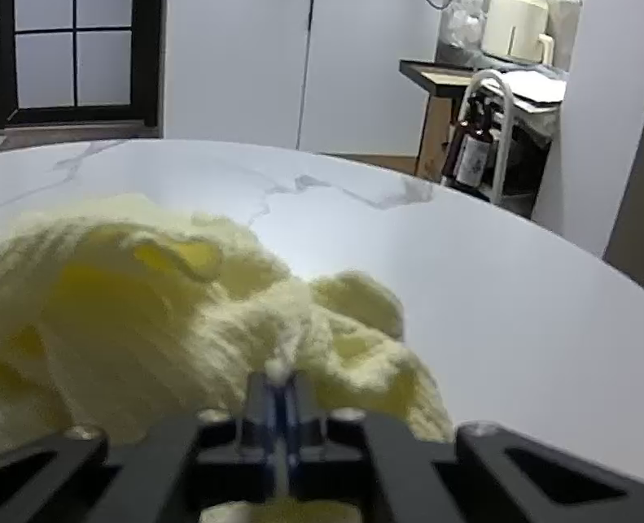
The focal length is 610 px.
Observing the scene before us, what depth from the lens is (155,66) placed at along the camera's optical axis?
230.3 centimetres

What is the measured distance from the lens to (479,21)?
6.898 feet

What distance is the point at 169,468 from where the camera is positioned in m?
0.09

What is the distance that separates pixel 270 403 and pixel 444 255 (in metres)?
0.23

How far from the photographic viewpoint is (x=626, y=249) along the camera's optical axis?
44.06 inches

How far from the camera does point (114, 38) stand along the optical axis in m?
2.26

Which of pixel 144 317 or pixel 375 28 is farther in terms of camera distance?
pixel 375 28

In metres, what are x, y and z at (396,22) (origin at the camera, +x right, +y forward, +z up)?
(0.270, 1.987, 0.834)

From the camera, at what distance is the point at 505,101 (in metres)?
1.22

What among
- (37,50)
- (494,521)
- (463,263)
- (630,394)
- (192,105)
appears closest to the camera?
(494,521)

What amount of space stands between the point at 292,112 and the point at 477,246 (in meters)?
1.81

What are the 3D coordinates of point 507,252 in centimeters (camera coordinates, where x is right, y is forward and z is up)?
(11.3, 35.4, 0.5)

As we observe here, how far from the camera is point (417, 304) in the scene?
292mm

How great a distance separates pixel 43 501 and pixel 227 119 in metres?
2.04

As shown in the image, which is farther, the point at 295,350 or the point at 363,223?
the point at 363,223

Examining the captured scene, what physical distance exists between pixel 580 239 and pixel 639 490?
121.4 centimetres

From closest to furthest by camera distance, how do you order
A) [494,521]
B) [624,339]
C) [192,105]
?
1. [494,521]
2. [624,339]
3. [192,105]

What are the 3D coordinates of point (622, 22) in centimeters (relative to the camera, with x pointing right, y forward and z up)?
(58.5, 98.7, 45.0)

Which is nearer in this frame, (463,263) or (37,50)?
(463,263)

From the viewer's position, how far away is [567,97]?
3.874ft

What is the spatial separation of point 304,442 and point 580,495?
2.05 inches

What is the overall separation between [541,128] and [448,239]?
3.230ft

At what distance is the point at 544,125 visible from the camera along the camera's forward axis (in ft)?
3.98
